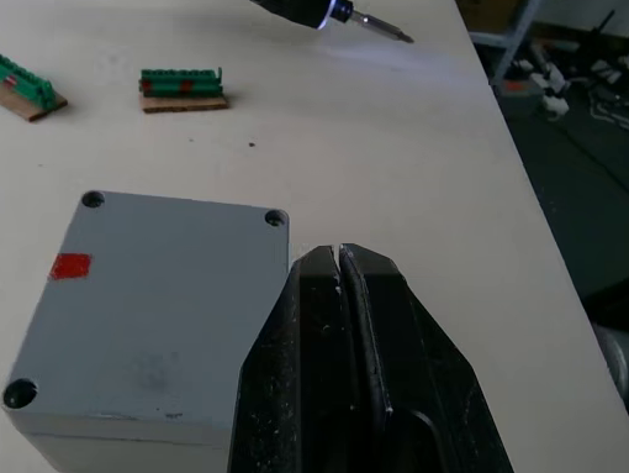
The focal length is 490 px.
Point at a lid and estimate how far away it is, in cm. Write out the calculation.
Position in the image: (156, 298)
Opposite edges: (134, 439), (159, 198)
Size in the image = sqrt((159 - 134)**2 + (439 - 198)**2) = 242 px
Real size ~ 7.7 cm
Distance from the camera = focal length * real size / size in the image = 490 * 7.7 / 242 = 15.6 cm
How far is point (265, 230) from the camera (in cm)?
16.6
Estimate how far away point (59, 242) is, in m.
0.21
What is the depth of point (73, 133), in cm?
26.2
